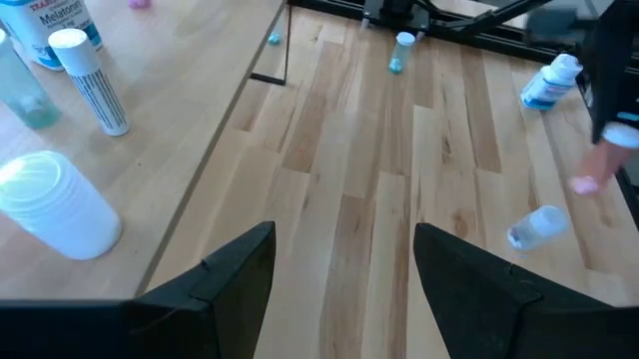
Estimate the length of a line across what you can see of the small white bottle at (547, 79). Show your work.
Actual size: about 5.6 cm
Edges: (539, 70), (563, 95)
Apparent size = sqrt((563 - 539)^2 + (95 - 70)^2) = 35 px
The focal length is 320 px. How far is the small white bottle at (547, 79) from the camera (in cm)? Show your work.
Distance from the camera = focal length * actual size / apparent size = 320 * 5.6 / 35 = 51.2 cm
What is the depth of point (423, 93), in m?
0.530
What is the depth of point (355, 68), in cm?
54.2
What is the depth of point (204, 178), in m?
0.390
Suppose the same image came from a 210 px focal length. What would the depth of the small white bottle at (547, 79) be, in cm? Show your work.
Distance from the camera = focal length * actual size / apparent size = 210 * 5.6 / 35 = 33.6 cm
